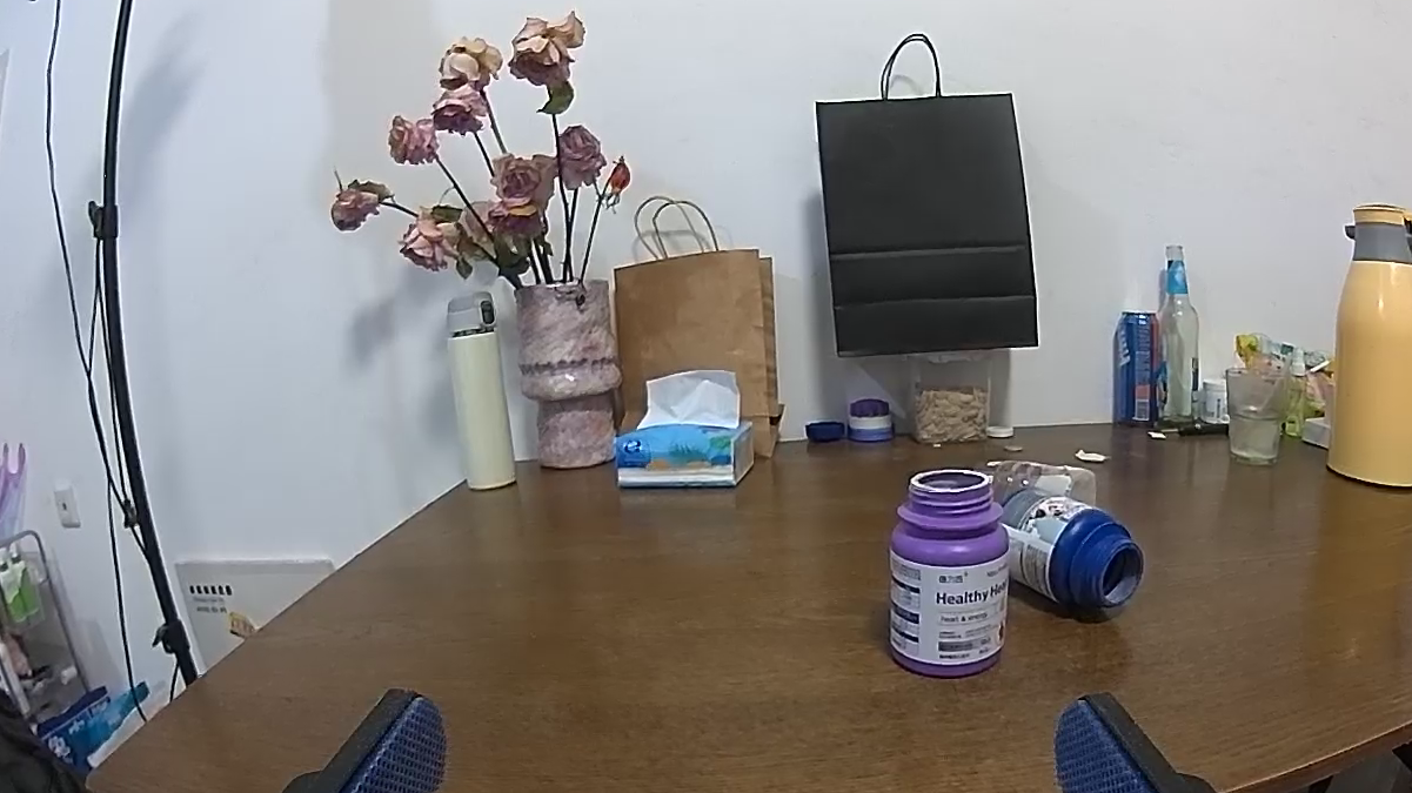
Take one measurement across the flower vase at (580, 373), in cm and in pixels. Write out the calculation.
Physical size ≈ 12.7 cm
Edge pixels: (521, 378), (619, 370)
Size in pixels = √((619 - 521)² + (378 - 370)²) = 98 px
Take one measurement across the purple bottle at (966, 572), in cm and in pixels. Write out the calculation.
Physical size ≈ 6.1 cm
Edge pixels: (891, 572), (1008, 572)
Size in pixels = 1008 - 891 = 117 px
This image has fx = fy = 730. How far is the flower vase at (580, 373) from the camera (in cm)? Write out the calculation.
Distance = focal length · physical size / size in pixels = 730 · 12.7 / 98 = 94.6 cm
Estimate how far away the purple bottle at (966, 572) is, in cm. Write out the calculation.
Distance = focal length · physical size / size in pixels = 730 · 6.1 / 117 = 38.1 cm
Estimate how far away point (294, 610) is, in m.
0.499
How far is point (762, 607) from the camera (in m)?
0.473
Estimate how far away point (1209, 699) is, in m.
0.304
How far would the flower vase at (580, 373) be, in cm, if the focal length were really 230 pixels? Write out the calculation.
Distance = focal length · physical size / size in pixels = 230 · 12.7 / 98 = 29.8 cm
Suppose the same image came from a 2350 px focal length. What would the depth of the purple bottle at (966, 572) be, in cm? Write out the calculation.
Distance = focal length · physical size / size in pixels = 2350 · 6.1 / 117 = 122.5 cm
